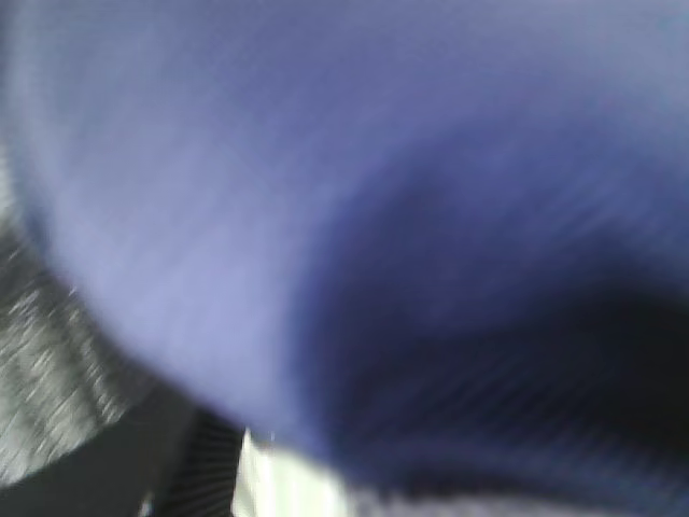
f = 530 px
[request] How far away does the point at (176,424) sit from the point where this was shot? Roughly is fine. Spell it out.
[reply] Three inches
[request] Guess how far the point at (196,467) is from the lens. Roughly is fine. Spell it out.
[reply] Three inches
[request] Depth estimate for the point at (183,460), please. Roughly is fine. Spell it out.
[reply] Three inches
[request] Depth reading at the point at (118,432)? Roughly is fine. Spell it out.
[reply] Three inches
[request] Looking at this photo, what's the depth of the point at (222,445)? Roughly is fine. Spell it out.
[reply] Three inches
[request] Range to the point at (167,423)? Roughly is fine. Spell it out.
[reply] Three inches
